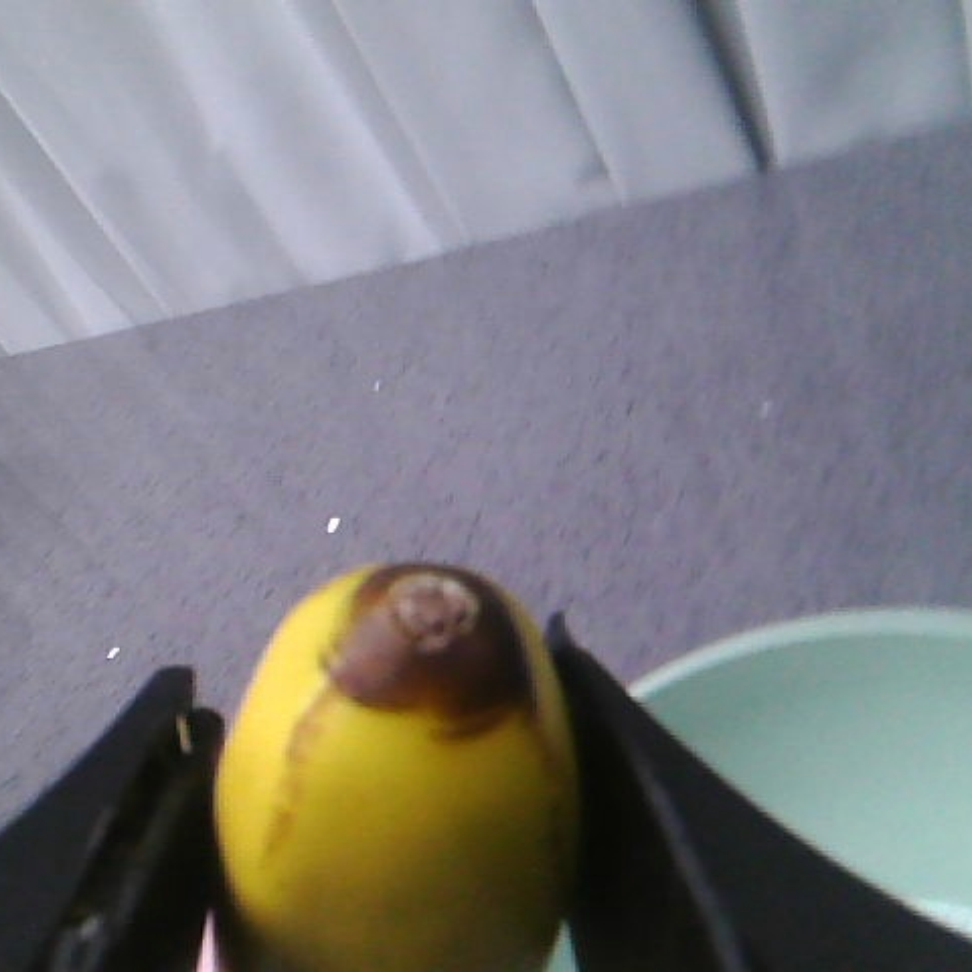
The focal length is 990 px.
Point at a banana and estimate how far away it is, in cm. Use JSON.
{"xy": [395, 788], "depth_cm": 8.6}
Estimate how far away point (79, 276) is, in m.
0.907
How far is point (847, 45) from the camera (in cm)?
52.9
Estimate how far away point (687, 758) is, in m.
0.088
